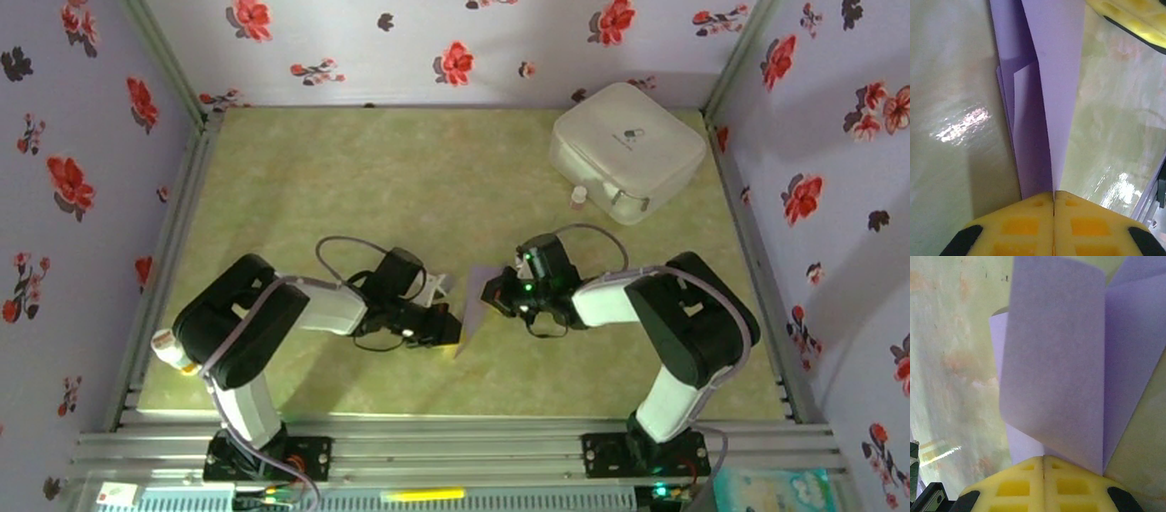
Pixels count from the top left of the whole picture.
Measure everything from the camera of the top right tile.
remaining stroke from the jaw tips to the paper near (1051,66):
11 mm
